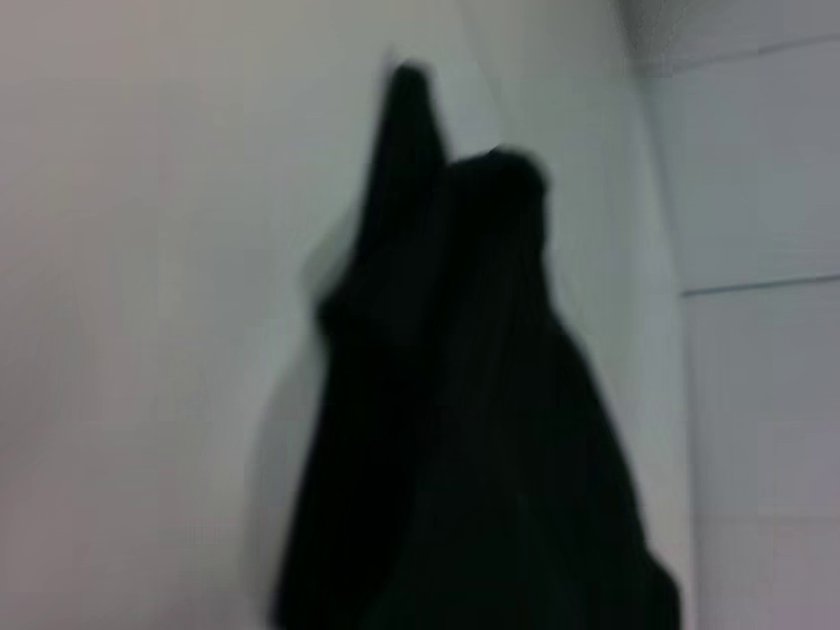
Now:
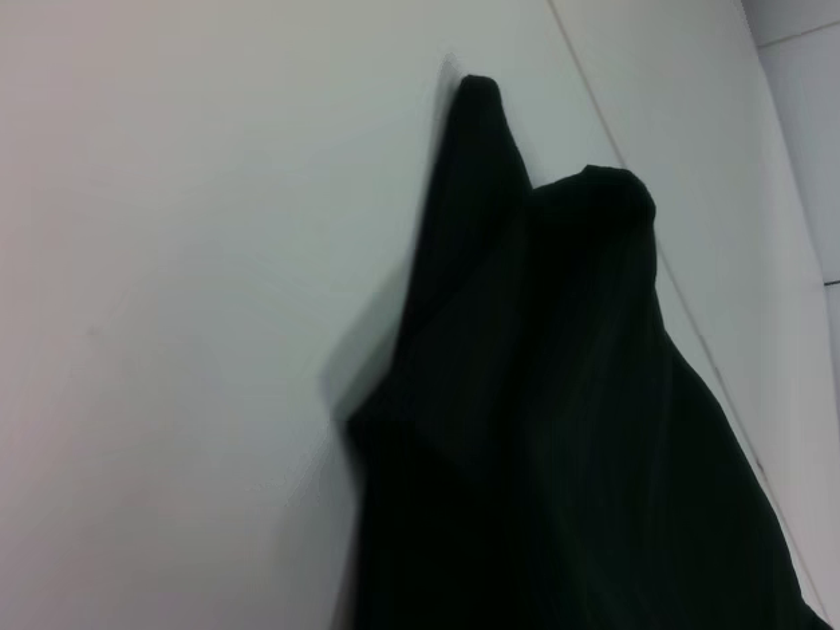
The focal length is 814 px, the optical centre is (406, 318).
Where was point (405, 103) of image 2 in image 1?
[358, 80]
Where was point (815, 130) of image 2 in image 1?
[681, 153]
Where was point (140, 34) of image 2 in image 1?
out of view
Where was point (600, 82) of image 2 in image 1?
[504, 85]
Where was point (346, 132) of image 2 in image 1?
[316, 95]
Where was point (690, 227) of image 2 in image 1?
[571, 221]
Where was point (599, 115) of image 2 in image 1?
[502, 114]
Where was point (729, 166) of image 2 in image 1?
[606, 175]
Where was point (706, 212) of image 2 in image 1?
[585, 211]
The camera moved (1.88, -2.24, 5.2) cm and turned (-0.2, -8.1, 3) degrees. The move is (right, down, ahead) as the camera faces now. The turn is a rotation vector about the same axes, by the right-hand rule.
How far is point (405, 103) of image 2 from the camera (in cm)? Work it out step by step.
Match in image 1: (358, 80)
Lens distortion: small
Corrected for the turn = (358, 80) rotated by (0.2, 8.1, -3) degrees = (461, 77)
Parallax in x = 461 - 405 = 56 px
Pixels from centre = 461 - 406 = 55 px
Depth = (focal length * move right - pixels from centre * move ahead) / parallax = (814 * 1.88 - 55 * 5.2) / 56 = (1530.32 - 286) / 56 = 1244.32 / 56 = 22.2 cm
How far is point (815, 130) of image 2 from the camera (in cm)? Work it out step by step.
Match in image 1: (681, 153)
Lens distortion: small
Corrected for the turn = (681, 153) rotated by (0.2, 8.1, -3) degrees = (807, 122)
Parallax in x = 807 - 815 = -8 px, too small to triangulate
Depth ≈ 98.2 cm
